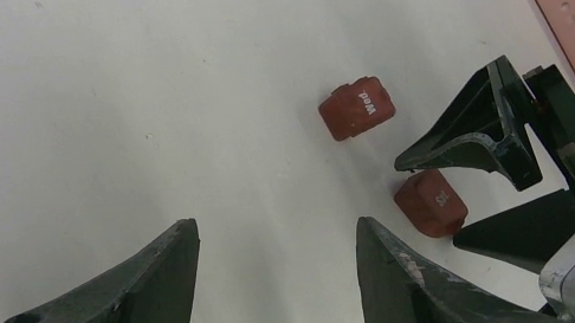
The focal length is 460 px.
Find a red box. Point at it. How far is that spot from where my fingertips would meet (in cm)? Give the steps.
Where the fingertips would meet: pixel (275, 228), depth: about 14.9 cm
Red box: pixel (355, 107), depth: about 26.6 cm
Ahead = object depth - fingertip depth = 26.6 - 14.9 = 11.7 cm
Right of the fingertips: about 4.4 cm
Down from the fingertips: about -5.4 cm
Distance = sqrt(ahead^2 + right^2 + down^2) = sqrt(11.7^2 + 4.4^2 + (-5.4)^2) = 13.6 cm
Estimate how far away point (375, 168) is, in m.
0.290
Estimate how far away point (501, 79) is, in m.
0.218
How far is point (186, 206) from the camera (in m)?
0.220
